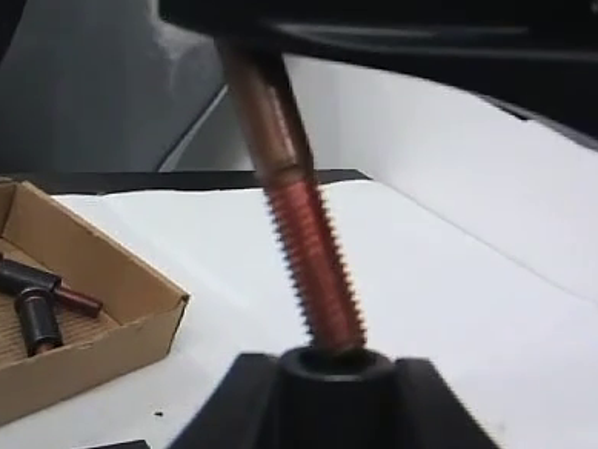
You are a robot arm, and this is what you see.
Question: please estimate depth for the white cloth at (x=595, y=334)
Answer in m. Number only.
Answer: 0.646

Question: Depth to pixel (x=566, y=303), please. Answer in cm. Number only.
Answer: 69.0

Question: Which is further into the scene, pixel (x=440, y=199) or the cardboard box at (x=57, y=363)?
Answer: pixel (x=440, y=199)

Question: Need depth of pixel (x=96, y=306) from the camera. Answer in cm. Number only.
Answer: 43.9

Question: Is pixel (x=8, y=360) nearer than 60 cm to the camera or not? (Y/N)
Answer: Y

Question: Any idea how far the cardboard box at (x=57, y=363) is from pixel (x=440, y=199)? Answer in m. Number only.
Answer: 0.541

